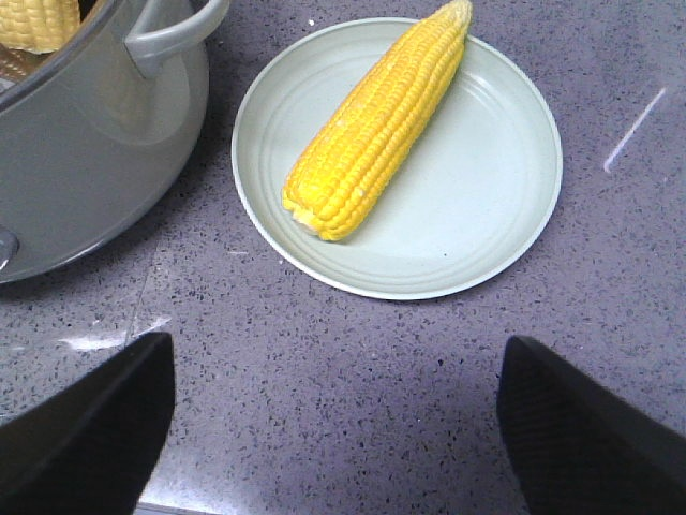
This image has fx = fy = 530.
**I want the one farther from the camera, the spot at pixel (346, 50) or the spot at pixel (49, 20).
Options: the spot at pixel (346, 50) | the spot at pixel (49, 20)**
the spot at pixel (346, 50)

**Tell me which of the spot at pixel (185, 251) and the spot at pixel (513, 443) sits nearer to the lens.
Options: the spot at pixel (185, 251) | the spot at pixel (513, 443)**
the spot at pixel (513, 443)

**how far away is the spot at pixel (292, 282) from the camera in this shot
Options: 4.2 in | 7.2 in | 2.4 in | 12.3 in**
12.3 in

**distance from camera to the spot at pixel (326, 50)?
Options: 9.7 in | 14.1 in**
14.1 in

**Can you tell how far the spot at pixel (124, 353) is from the camera?
Options: 2.3 in | 4.0 in**
4.0 in

**Now find how far the spot at pixel (185, 251) is from the spot at pixel (49, 20).
Options: 5.6 in | 11.4 in**
5.6 in

